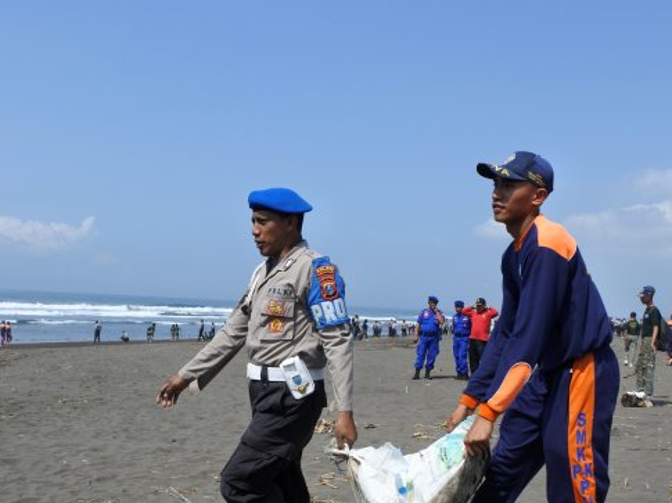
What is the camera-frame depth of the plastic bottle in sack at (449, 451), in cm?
318.6
